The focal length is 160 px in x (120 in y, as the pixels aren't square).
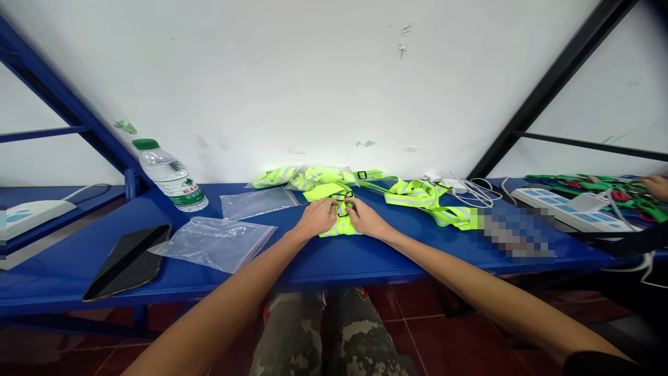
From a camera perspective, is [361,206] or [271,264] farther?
[361,206]

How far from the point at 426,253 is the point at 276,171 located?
436mm

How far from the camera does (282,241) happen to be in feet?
0.92

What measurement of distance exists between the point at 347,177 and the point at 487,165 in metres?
0.53

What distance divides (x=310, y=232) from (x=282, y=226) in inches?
3.89

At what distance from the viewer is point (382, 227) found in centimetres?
32.0

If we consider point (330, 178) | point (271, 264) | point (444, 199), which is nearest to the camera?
point (271, 264)

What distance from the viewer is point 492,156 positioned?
571 millimetres

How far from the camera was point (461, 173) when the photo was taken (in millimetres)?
636

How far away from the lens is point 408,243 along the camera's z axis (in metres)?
0.28

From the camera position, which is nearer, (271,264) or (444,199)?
(271,264)

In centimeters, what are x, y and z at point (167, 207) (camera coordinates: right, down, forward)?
(-59.6, 9.1, 58.9)

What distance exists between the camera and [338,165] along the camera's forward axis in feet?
1.82

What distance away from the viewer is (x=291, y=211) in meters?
0.43

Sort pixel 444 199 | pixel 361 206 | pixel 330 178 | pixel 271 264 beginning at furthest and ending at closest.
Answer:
1. pixel 444 199
2. pixel 330 178
3. pixel 361 206
4. pixel 271 264

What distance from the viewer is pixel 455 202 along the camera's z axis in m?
0.53

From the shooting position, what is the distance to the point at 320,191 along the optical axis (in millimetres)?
438

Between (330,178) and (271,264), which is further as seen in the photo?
(330,178)

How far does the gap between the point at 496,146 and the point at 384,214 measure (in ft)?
1.60

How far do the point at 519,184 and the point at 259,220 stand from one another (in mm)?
980

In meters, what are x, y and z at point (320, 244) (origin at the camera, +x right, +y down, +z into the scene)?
(-0.027, 0.154, 0.345)

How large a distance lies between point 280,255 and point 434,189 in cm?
43.6

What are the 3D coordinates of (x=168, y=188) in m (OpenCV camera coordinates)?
(-0.357, -0.001, 0.354)
